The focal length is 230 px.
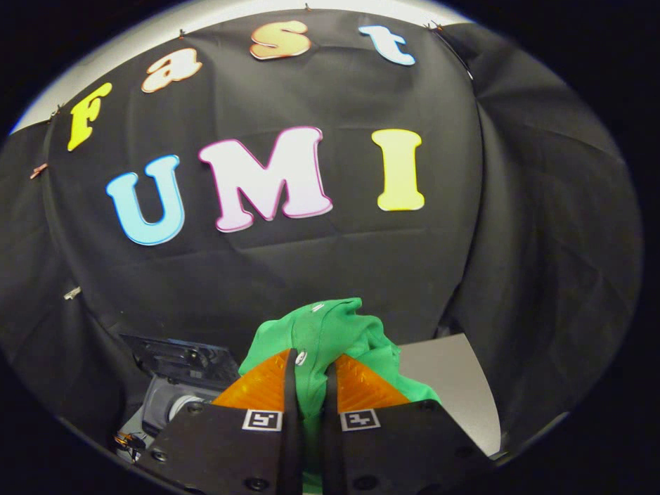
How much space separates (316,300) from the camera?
79.7 centimetres

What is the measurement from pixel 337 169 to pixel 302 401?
0.650 meters

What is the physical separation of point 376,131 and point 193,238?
67.7 cm

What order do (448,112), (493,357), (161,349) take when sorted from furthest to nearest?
1. (493,357)
2. (448,112)
3. (161,349)

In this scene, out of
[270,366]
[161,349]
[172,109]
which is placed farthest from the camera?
[172,109]

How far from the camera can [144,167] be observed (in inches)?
20.15

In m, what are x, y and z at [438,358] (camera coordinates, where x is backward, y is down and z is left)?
(-0.294, 0.195, -0.176)

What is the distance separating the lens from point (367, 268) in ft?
2.544

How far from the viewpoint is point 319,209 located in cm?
67.7

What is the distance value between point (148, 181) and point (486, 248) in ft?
3.809

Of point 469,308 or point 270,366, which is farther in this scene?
point 469,308

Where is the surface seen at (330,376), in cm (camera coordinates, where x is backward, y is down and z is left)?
(-9.7, 7.2, -0.1)

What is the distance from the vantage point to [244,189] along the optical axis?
2.018ft

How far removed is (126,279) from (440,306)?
1.320 meters

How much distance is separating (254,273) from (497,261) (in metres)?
0.838

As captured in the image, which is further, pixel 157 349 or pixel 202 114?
pixel 202 114

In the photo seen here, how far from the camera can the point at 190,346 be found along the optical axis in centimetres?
36.5

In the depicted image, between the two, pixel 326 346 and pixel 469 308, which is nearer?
pixel 326 346

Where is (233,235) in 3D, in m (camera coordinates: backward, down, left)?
(-0.662, -0.046, 0.296)

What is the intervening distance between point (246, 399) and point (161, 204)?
74.7cm

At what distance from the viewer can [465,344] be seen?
0.998 ft

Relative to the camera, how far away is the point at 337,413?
6.5 centimetres

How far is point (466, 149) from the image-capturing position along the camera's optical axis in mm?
601
